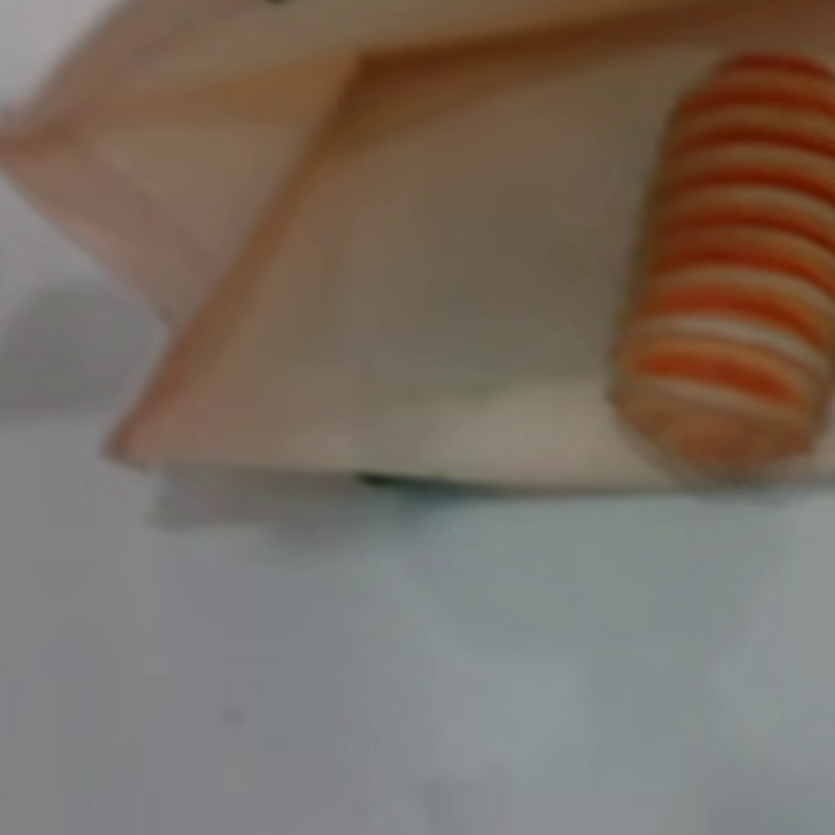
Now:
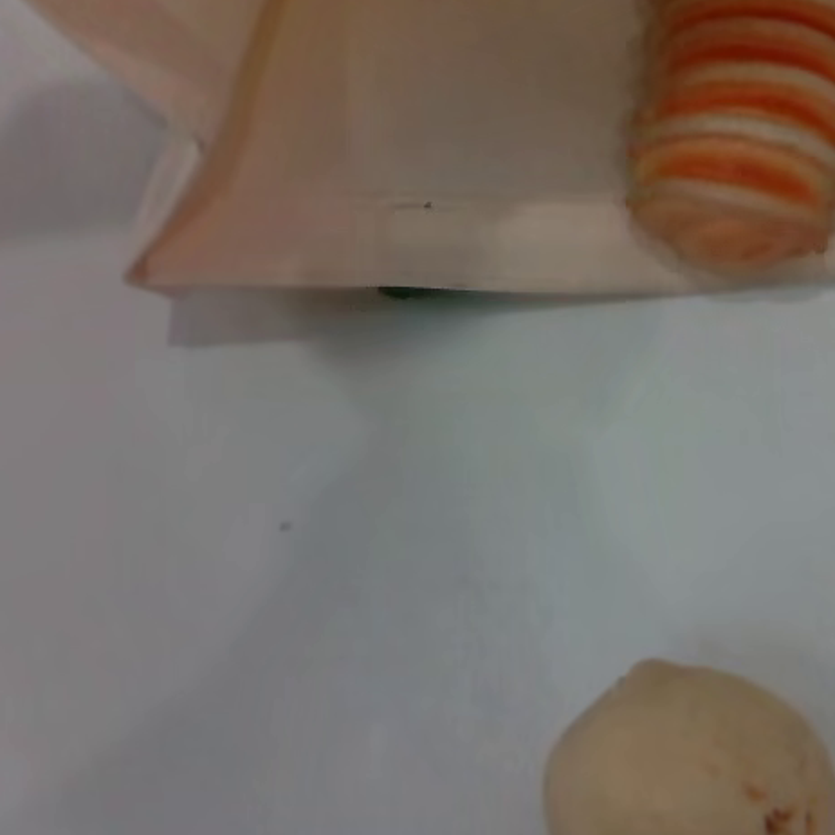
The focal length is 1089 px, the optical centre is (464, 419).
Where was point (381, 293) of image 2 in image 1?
[362, 480]
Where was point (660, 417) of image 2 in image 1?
[641, 620]
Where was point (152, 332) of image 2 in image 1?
[136, 516]
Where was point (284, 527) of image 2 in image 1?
[240, 724]
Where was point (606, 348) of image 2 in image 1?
[588, 545]
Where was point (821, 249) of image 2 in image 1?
[808, 449]
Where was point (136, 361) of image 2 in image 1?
[116, 544]
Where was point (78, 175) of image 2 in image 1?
[88, 362]
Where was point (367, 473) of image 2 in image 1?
[331, 669]
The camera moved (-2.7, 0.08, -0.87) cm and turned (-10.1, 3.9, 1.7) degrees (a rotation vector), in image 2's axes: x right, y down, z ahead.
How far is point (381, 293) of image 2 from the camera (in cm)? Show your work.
Same point in image 1: (362, 480)
Lens distortion: small
With the camera's turn undone = (362, 480) rotated by (10.1, -3.9, -1.7) degrees = (285, 291)
Parallax in x = 285 - 381 = -96 px
Pixels from centre = 285 - 464 = -179 px
Depth = (focal length × move right - pixels from centre × move ahead) / parallax = (1089 × (-2.7) - (-179) × (-0.87)) / (-96) = (-2940.3 - 155.73) / (-96) = -3096.03 / (-96) = 32.3 cm
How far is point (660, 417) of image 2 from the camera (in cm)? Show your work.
Same point in image 1: (641, 620)
Lens distortion: small
With the camera's turn undone = (641, 620) rotated by (10.1, -3.9, -1.7) degrees = (566, 421)
Parallax in x = 566 - 660 = -94 px
Pixels from centre = 566 - 464 = 102 px
Depth = (focal length × move right - pixels from centre × move ahead) / parallax = (1089 × (-2.7) - 102 × (-0.87)) / (-94) = (-2940.3 - (-88.74)) / (-94) = -2851.56 / (-94) = 30.3 cm
